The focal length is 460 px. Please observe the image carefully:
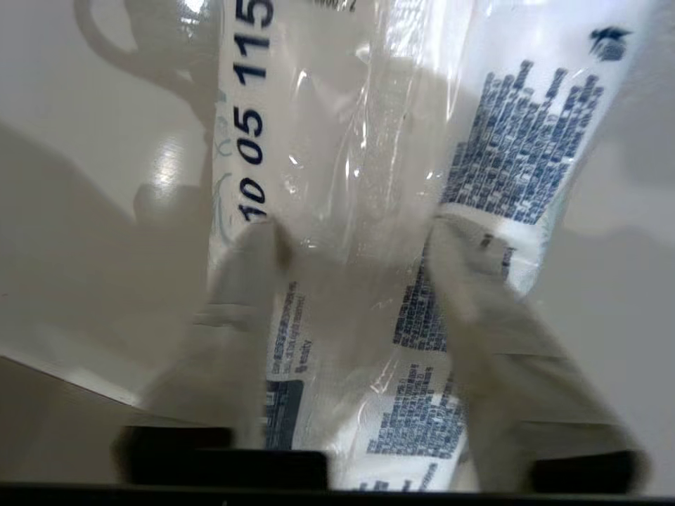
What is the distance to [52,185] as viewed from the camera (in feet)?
0.600

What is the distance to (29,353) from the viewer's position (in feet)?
0.724

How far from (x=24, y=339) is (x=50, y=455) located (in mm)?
60

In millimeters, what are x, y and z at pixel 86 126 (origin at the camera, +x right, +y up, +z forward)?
(-97, 49, 171)

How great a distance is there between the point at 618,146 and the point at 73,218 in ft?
0.694

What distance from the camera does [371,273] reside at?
160 millimetres

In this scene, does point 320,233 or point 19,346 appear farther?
point 19,346

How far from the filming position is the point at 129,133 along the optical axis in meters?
0.171

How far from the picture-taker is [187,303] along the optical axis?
0.198 meters

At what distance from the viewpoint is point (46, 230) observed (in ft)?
0.630

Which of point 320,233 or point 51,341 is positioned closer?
point 320,233

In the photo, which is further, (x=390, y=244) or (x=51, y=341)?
(x=51, y=341)

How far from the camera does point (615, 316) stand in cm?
18.8

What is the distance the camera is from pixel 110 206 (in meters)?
0.184

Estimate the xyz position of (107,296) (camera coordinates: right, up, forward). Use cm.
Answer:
(-10.5, -2.0, 20.2)

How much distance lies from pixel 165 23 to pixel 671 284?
20.9cm

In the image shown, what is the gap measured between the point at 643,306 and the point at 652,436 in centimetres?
6.6

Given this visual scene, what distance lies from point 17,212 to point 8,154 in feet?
0.083

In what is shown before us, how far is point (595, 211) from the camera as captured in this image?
172 millimetres

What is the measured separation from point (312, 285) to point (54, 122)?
120 mm

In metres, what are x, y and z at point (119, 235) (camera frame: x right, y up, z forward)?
(-0.093, 0.007, 0.189)
